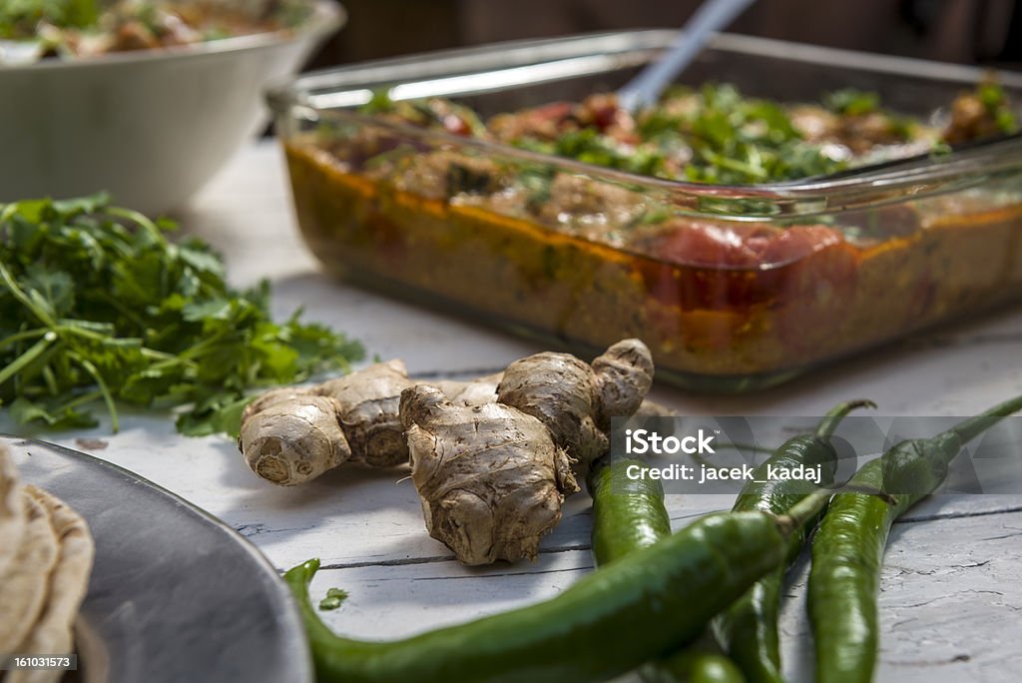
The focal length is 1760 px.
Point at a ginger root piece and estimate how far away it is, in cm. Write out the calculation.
Pixel: (338, 423)
Edge pixels: (239, 448), (498, 380)
Size in the image = sqrt((498 - 239)**2 + (448 - 380)**2) = 268 px
Actual size ~ 8.1 cm
Depth = focal length * actual size / size in the image = 1760 * 8.1 / 268 = 53.2 cm
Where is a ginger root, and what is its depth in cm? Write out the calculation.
Pixel: (459, 437)
Edge pixels: (242, 446), (640, 403)
Size in the image = sqrt((640 - 242)**2 + (446 - 403)**2) = 400 px
Actual size ~ 11.7 cm
Depth = focal length * actual size / size in the image = 1760 * 11.7 / 400 = 51.5 cm
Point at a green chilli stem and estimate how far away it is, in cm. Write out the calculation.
Pixel: (839, 416)
Edge pixels: (816, 432), (865, 398)
Size in the image = sqrt((865 - 816)**2 + (432 - 398)**2) = 60 px
Actual size ~ 1.8 cm
Depth = focal length * actual size / size in the image = 1760 * 1.8 / 60 = 52.8 cm
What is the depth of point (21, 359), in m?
0.569
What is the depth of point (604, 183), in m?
0.595
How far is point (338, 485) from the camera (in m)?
0.539
